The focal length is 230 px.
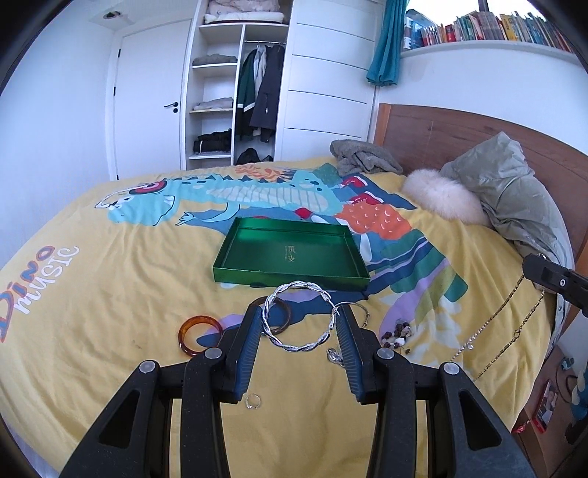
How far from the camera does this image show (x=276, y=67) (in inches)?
50.19

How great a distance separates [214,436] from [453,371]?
0.268ft

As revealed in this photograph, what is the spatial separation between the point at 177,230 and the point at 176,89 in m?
1.985

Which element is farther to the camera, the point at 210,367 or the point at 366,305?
the point at 366,305

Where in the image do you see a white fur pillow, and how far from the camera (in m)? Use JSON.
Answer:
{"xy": [441, 200], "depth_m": 0.555}

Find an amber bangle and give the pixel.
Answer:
[199, 333]

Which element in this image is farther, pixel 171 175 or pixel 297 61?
pixel 297 61

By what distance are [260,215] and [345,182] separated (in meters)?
0.465

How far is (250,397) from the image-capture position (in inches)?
9.73

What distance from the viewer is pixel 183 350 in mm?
284

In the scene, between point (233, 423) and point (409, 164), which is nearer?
point (233, 423)

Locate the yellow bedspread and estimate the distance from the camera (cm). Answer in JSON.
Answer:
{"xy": [110, 294], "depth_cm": 33.0}

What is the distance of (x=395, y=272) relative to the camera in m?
0.482

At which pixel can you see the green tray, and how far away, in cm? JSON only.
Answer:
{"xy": [254, 272], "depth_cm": 40.5}

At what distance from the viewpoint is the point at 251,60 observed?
4.116 feet

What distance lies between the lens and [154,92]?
1.469 m

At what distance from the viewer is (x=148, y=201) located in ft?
2.305

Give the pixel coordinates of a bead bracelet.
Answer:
(399, 333)

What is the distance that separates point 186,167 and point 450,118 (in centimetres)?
176.4

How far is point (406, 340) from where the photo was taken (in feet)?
1.095

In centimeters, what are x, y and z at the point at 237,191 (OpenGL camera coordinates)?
(-23.6, 22.8, -82.3)

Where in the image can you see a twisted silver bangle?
(300,316)

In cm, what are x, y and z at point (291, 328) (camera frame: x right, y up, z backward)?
(-1.2, -12.5, -34.8)
